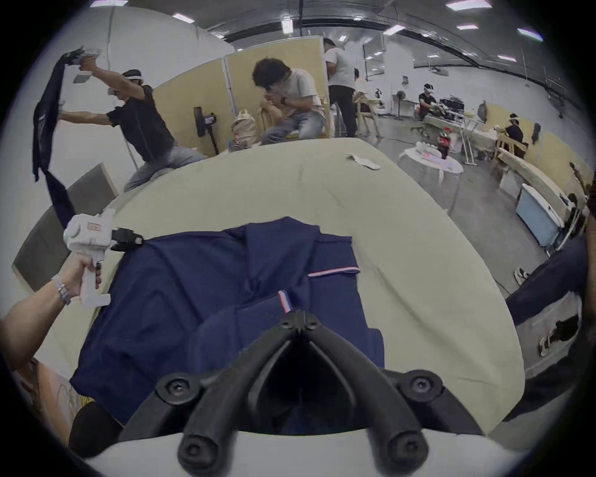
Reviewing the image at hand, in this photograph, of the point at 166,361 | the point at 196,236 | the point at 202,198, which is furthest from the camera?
the point at 202,198

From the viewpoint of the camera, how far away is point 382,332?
177mm

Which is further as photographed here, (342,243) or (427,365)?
(342,243)

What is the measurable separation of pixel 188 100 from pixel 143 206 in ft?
5.37

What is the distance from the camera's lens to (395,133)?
297.1 cm

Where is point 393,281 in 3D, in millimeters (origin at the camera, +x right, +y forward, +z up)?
(136, 223, -60)

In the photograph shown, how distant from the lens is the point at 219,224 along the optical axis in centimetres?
37.0

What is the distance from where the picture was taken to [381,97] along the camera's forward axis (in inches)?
199.95

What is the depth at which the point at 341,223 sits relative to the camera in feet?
1.07

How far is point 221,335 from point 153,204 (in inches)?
26.76

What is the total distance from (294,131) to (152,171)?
123.1 cm

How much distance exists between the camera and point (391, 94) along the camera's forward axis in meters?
4.75

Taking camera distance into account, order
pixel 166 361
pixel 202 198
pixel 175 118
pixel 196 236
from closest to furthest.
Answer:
pixel 166 361
pixel 196 236
pixel 202 198
pixel 175 118

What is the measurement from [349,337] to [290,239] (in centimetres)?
17.3

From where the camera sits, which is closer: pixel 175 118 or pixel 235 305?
pixel 235 305

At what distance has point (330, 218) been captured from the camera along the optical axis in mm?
340

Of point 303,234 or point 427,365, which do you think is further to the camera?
point 303,234

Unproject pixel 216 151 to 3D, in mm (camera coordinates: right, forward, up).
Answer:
(-910, 1696, 980)

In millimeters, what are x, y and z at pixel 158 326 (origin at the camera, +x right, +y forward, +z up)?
(-213, 193, -135)

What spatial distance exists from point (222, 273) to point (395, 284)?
0.26 metres

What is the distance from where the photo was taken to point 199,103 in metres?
1.36

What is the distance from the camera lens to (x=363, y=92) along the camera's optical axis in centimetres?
208.7

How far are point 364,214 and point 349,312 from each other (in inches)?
8.31
